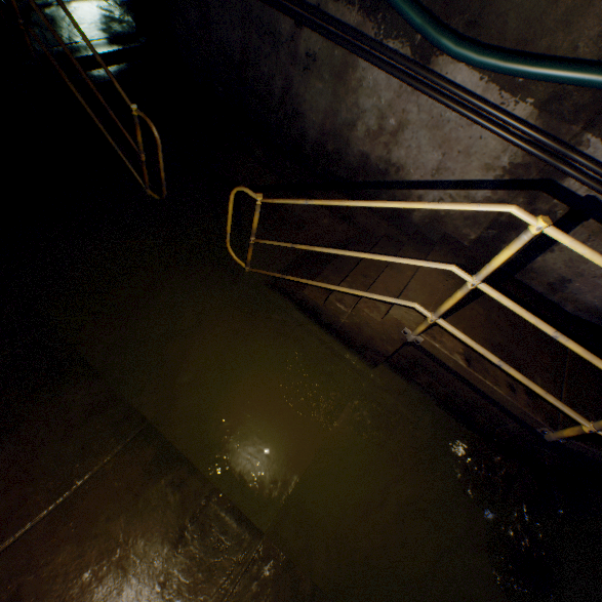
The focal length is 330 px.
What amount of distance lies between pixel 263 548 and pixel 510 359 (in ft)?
8.02

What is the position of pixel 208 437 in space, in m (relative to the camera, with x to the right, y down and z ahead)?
(-0.80, 1.17, 2.81)

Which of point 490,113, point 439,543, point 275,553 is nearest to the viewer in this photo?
point 275,553

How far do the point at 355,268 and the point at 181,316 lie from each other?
1.86m

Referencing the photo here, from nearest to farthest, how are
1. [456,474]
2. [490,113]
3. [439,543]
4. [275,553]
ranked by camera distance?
[275,553] < [490,113] < [439,543] < [456,474]

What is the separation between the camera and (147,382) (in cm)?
293

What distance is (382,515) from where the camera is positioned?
111 inches

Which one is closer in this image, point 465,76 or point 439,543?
point 465,76

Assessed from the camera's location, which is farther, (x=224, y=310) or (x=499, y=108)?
(x=224, y=310)

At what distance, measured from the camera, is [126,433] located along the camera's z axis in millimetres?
2558

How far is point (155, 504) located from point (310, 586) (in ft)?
4.10

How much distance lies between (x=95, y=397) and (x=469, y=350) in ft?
10.1

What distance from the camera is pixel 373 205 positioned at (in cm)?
218

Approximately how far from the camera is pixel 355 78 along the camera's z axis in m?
3.12

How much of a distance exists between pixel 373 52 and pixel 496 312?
2.58 meters

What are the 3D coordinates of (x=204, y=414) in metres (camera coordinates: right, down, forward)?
(-0.86, 1.01, 2.90)

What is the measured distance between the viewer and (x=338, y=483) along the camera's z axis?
2.88 m

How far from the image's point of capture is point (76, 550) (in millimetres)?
2058

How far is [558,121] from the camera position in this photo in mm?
2492

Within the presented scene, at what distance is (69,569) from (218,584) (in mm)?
933

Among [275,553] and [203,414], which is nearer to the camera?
[275,553]

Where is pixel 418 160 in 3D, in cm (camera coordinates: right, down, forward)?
(115, -138, 325)

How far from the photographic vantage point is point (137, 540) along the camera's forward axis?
221 cm
